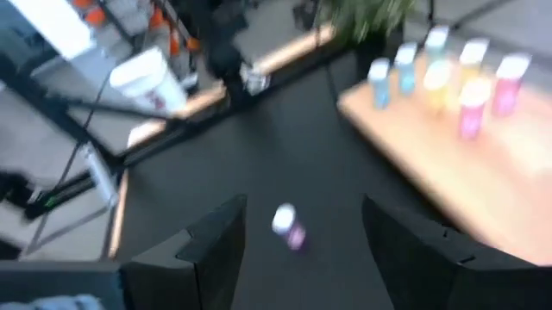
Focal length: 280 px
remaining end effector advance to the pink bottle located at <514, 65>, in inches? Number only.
9.8

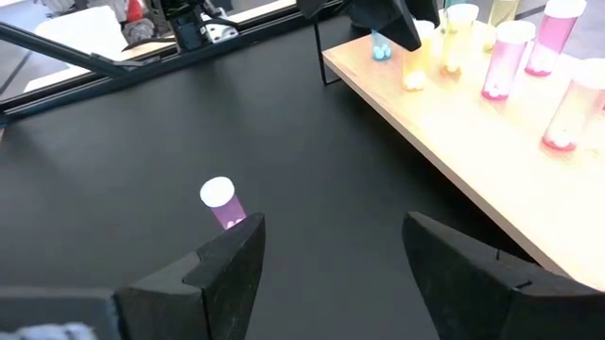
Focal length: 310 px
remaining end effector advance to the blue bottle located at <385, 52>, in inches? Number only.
11.3

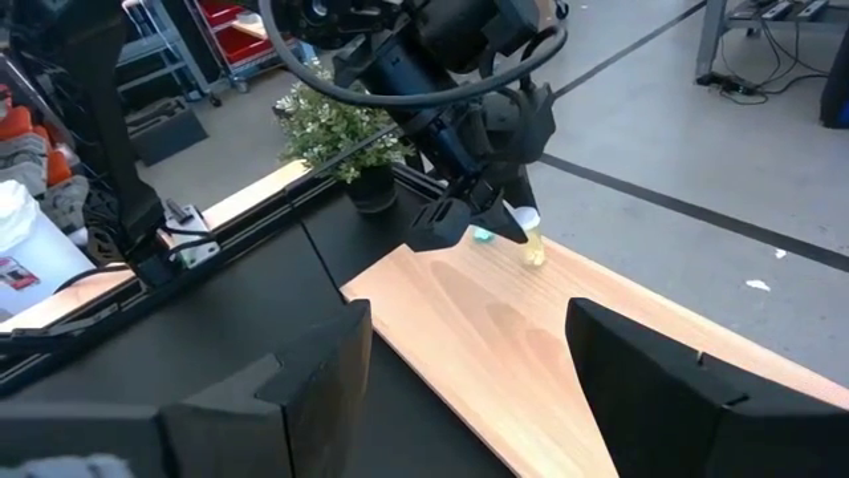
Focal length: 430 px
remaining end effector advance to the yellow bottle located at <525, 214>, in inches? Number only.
11.3

